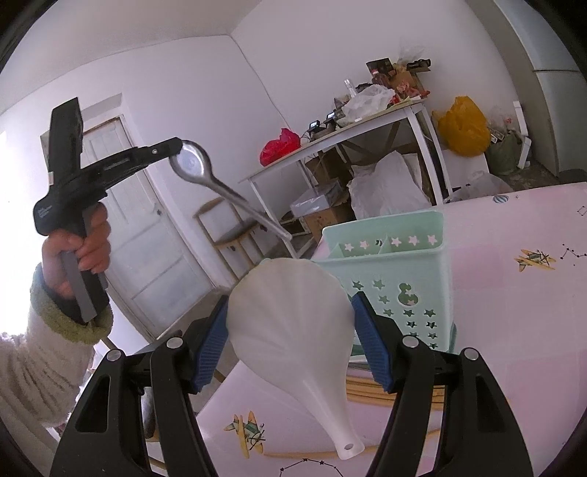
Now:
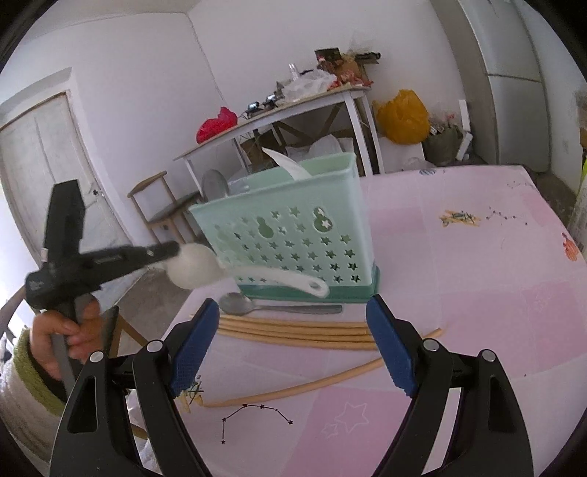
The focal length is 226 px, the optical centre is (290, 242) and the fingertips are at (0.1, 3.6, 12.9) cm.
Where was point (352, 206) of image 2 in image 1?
[440, 283]
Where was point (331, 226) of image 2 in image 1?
[416, 301]
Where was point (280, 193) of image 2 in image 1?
[365, 265]
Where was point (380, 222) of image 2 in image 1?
[457, 267]
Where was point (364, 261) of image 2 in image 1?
[445, 332]
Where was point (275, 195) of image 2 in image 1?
[359, 266]
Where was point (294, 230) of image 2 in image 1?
[376, 301]
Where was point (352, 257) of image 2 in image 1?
[433, 328]
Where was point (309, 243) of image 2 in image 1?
[391, 313]
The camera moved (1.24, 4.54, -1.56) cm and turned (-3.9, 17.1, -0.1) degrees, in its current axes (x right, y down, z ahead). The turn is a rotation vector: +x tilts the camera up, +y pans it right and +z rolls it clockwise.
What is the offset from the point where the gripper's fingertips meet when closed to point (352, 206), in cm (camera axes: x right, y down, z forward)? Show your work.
Same point in image 1: (440, 283)
Lens distortion: too large to triangulate
Depth ≈ 16.5 cm
Right of the camera ≈ 4.7 cm
Down from the camera ≈ -2.7 cm
Offset = (right, down, depth) − fingertips = (4.7, -2.7, 16.5) − (0.1, 3.6, 12.9) = (4.6, -6.3, 3.6) cm
Between the fingers? no
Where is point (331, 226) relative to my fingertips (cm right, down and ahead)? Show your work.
Same point in image 1: (416, 301)
Lens distortion: too large to triangulate
Depth ≈ 18.2 cm
Right of the camera = (x − centre x) × depth ÷ focal length = (331 − 290) × 18.2 ÷ 226 = 3.3 cm
Down from the camera = (y − centre y) × depth ÷ focal length = (226 − 242) × 18.2 ÷ 226 = -1.3 cm
Offset = (right, down, depth) − fingertips = (3.3, -1.3, 18.2) − (0.1, 3.6, 12.9) = (3.2, -4.9, 5.3) cm
Between the fingers? no
